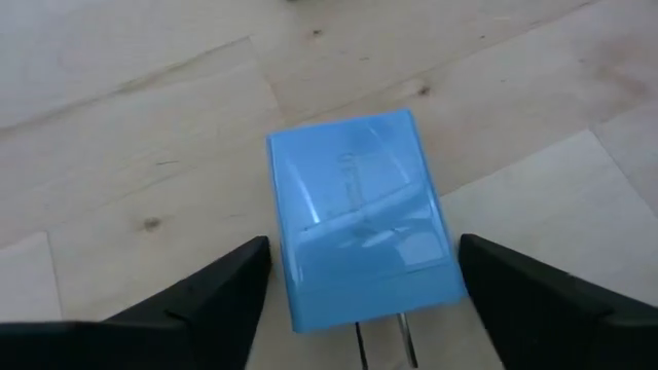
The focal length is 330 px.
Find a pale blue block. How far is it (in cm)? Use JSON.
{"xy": [359, 236], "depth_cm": 8.4}
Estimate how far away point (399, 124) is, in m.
0.09
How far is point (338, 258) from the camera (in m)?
0.08
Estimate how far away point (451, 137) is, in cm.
11.8
